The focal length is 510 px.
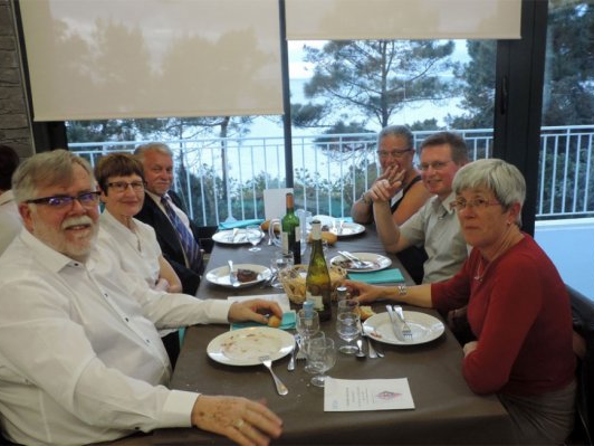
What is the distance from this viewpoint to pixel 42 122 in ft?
10.4

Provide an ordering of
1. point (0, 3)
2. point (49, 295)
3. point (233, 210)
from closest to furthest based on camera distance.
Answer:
point (49, 295) → point (0, 3) → point (233, 210)

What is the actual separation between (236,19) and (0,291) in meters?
2.38

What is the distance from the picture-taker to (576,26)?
3.23m

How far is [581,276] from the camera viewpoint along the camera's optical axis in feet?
12.2

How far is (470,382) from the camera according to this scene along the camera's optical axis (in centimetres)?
117

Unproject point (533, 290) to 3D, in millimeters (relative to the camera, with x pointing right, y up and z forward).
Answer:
(588, -167, 1272)

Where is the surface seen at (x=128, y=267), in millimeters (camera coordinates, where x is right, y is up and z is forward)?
(-628, -167, 1918)

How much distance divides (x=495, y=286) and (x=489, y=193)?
0.94 feet

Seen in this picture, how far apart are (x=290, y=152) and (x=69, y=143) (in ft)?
4.75

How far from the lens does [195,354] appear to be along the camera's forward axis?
4.57 feet

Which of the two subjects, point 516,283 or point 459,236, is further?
point 459,236

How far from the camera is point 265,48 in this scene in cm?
313

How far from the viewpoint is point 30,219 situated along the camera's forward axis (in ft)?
4.42

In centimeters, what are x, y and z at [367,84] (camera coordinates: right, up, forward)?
(49, 95, 353)

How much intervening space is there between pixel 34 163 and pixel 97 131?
223 cm

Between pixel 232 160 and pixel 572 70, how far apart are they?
2643 millimetres

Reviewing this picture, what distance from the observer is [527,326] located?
126 centimetres

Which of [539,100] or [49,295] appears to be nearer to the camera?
[49,295]

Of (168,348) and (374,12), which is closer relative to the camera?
(168,348)

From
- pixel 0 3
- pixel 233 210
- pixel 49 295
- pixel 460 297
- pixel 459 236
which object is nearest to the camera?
pixel 49 295

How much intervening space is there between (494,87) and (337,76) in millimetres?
1035

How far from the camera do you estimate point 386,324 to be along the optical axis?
1.52 meters
